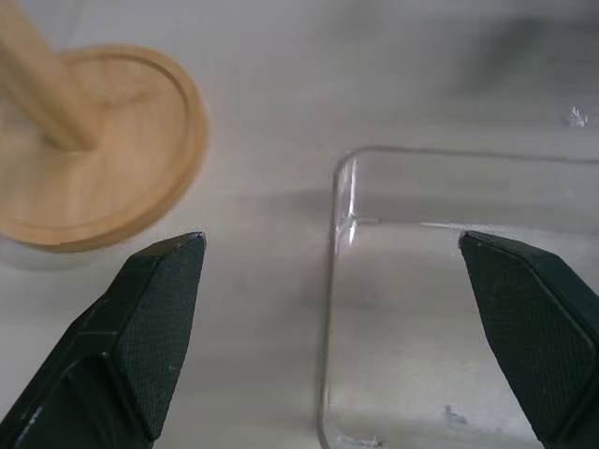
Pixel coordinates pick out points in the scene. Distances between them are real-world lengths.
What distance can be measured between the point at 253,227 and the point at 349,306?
0.203 feet

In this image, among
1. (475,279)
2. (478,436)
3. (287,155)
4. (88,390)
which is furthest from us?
(287,155)

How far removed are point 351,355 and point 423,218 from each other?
7.5cm

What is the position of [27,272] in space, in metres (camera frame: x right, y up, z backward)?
(-0.140, -0.025, -0.188)

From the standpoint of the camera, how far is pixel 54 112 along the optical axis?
0.177m

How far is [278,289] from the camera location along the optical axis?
0.564 ft

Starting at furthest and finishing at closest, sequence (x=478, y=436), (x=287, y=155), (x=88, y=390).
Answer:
1. (x=287, y=155)
2. (x=478, y=436)
3. (x=88, y=390)

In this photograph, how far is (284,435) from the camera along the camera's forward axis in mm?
145

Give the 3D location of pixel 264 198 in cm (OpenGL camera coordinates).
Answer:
(-1.8, 1.4, -19.5)

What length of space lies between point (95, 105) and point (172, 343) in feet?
0.619

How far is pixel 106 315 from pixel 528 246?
8.7 cm

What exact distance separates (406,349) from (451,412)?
0.029 meters

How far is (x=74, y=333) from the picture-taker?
0.197 feet

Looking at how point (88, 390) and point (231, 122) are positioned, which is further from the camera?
point (231, 122)

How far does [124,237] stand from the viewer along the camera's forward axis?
0.188m

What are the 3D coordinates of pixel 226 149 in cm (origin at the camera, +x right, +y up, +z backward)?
(-4.2, 4.4, -21.2)

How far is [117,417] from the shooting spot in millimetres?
61

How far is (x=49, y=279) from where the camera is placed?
0.609ft

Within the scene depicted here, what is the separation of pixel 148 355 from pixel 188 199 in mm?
143

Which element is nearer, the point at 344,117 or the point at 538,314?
the point at 538,314

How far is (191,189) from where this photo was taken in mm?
203

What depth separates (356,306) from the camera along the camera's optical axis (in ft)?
0.545

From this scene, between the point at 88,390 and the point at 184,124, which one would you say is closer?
the point at 88,390
